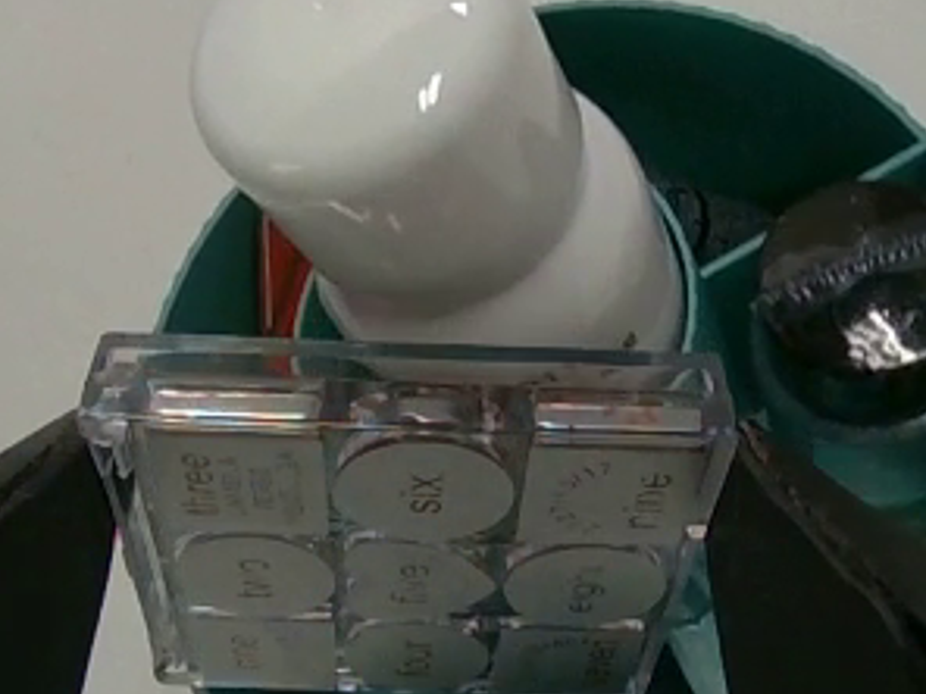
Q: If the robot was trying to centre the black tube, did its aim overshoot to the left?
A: yes
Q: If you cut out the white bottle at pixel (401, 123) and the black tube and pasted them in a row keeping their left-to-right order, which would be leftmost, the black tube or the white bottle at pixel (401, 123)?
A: the white bottle
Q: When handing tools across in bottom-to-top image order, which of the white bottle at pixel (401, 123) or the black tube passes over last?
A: the white bottle
